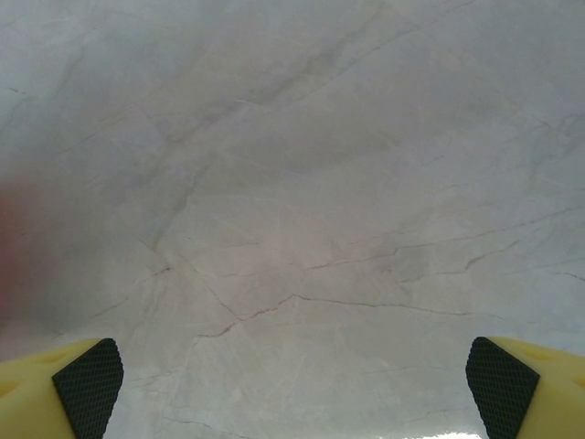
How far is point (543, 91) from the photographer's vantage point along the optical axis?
0.574ft

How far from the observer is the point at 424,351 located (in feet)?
0.588

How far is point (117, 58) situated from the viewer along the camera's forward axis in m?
0.254

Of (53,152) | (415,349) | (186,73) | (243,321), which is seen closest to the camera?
(415,349)

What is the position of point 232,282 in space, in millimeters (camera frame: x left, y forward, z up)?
(33, 212, -36)

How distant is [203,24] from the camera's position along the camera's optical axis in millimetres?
236

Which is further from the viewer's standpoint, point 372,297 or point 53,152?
point 53,152

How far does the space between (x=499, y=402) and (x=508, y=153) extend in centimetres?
13.7

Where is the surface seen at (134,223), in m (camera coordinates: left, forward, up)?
(0.101, 0.236, -0.002)

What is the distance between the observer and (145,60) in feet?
0.810

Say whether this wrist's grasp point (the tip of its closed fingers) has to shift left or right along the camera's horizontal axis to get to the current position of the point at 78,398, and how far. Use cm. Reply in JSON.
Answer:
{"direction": "left", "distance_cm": 4.7}

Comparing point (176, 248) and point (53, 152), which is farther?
point (53, 152)

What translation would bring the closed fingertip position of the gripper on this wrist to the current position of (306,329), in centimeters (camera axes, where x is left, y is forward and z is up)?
(-0.9, 10.4, -2.5)

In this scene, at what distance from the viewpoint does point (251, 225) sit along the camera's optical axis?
0.696 feet

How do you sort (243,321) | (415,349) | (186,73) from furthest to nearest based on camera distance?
(186,73)
(243,321)
(415,349)

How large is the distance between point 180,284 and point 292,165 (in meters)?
0.101

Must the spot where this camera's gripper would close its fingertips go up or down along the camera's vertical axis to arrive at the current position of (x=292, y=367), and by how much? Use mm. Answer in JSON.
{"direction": "down", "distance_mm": 46}

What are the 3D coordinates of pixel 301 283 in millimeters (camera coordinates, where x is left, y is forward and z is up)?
(-7, 201, -35)

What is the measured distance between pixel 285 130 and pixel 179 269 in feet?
0.351

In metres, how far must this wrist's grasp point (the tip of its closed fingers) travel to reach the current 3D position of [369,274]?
0.106

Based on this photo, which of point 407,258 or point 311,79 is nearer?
point 407,258

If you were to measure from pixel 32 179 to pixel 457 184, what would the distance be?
0.291 m

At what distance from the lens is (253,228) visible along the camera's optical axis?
0.212 meters

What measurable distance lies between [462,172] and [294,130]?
0.307 ft

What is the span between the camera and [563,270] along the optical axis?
0.543 feet

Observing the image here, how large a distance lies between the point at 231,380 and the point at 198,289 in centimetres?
5.6

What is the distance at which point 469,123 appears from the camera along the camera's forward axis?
18.3cm
